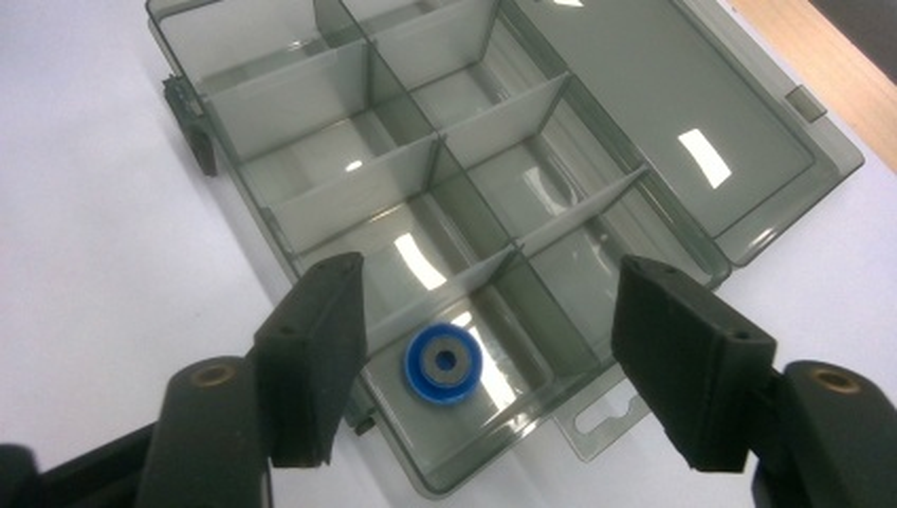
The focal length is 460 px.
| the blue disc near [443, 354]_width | 0.028 metres |
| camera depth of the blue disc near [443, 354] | 0.170 metres |
